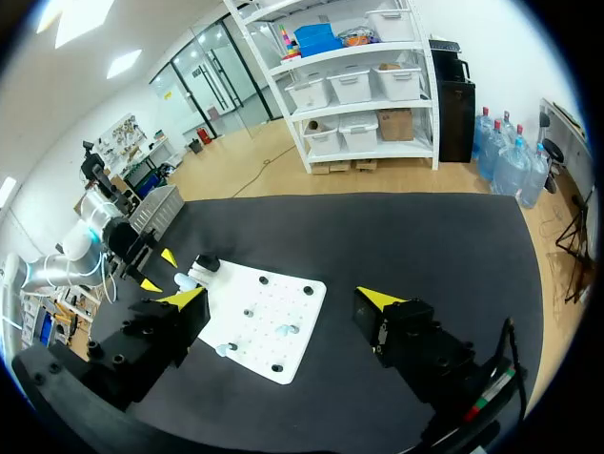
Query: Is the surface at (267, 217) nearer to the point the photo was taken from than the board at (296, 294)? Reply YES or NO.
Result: NO
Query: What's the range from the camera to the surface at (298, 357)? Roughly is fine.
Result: 225 mm
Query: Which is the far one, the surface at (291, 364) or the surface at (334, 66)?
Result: The surface at (334, 66)
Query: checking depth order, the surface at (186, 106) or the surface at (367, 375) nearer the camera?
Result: The surface at (367, 375)
